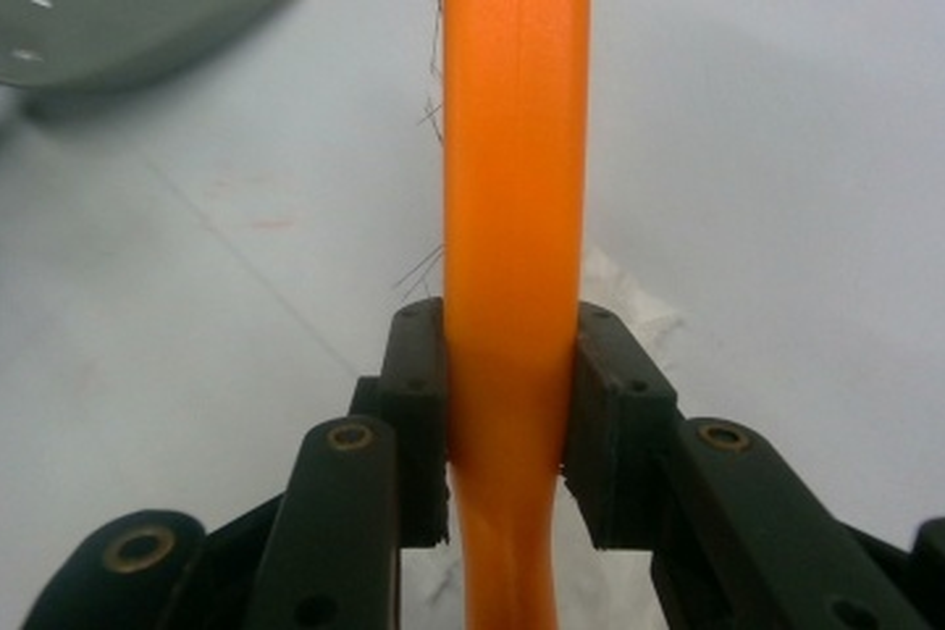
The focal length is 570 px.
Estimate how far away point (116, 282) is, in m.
0.251
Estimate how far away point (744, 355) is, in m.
0.172
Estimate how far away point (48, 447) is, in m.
0.232
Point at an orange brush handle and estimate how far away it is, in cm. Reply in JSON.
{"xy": [515, 40], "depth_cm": 7.9}
